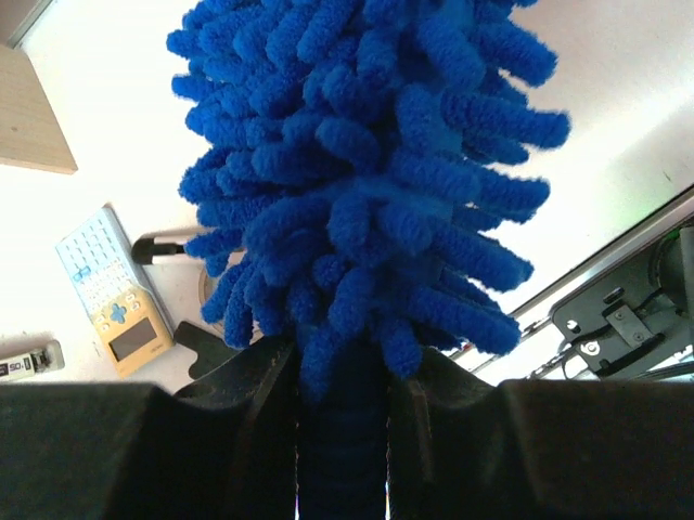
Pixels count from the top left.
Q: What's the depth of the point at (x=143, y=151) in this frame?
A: 42.8 centimetres
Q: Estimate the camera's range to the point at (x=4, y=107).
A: 40.9 centimetres
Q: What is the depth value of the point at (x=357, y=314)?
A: 9.3 centimetres
